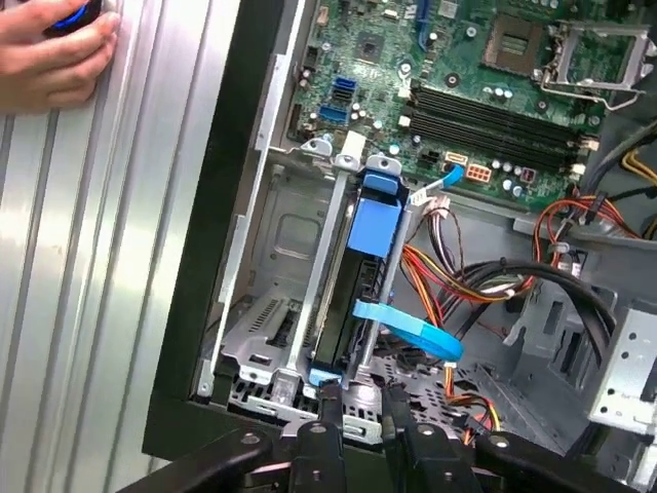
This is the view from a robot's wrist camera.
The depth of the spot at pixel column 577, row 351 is 34.9 centimetres.
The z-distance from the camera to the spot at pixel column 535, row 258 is 33.4 centimetres.
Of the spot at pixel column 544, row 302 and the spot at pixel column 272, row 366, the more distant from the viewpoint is the spot at pixel column 544, row 302.
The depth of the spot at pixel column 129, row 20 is 35.1 centimetres.
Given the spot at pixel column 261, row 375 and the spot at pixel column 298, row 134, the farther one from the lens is the spot at pixel column 298, row 134.
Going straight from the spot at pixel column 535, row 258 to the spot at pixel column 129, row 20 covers 40.3 centimetres.
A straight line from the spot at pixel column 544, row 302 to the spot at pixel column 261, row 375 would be 22.2 centimetres long.
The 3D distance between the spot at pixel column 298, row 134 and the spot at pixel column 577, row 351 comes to 30.5 centimetres.
